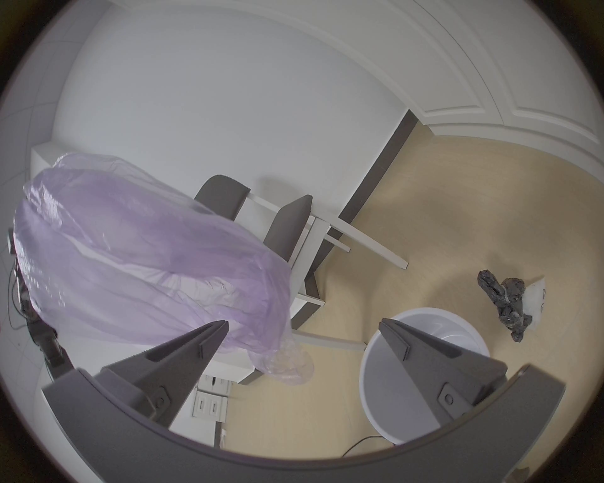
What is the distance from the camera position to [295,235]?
357 millimetres

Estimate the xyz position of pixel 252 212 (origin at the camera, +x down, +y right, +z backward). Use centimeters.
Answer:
(-16.6, -27.6, -88.4)

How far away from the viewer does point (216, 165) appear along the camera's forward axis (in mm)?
747

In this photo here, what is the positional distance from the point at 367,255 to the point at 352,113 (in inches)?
28.20

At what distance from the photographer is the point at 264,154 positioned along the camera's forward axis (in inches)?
29.55

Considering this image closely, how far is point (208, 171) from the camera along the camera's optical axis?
2.482 ft

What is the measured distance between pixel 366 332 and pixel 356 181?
29.42 inches

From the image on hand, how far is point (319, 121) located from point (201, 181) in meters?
0.69

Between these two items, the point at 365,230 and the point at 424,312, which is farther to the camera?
the point at 365,230

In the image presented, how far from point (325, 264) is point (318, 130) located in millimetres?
770

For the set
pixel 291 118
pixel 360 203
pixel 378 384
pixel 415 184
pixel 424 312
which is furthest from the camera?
pixel 360 203

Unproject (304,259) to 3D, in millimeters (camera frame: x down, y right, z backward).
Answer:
(42, 6, -397)

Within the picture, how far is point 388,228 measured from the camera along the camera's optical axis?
66.6 cm

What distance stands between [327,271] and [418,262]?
1.839ft

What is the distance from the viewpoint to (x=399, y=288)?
50.4 cm

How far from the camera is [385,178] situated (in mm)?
809

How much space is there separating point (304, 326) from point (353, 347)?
1.593 feet

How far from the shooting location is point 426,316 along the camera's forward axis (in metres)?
0.22

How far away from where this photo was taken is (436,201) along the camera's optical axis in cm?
48.1

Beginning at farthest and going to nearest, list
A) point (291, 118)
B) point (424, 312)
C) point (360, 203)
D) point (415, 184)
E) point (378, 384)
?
point (360, 203) → point (291, 118) → point (415, 184) → point (378, 384) → point (424, 312)

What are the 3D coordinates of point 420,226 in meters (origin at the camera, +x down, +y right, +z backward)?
(-0.057, 0.437, -0.516)

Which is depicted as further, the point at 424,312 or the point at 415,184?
the point at 415,184
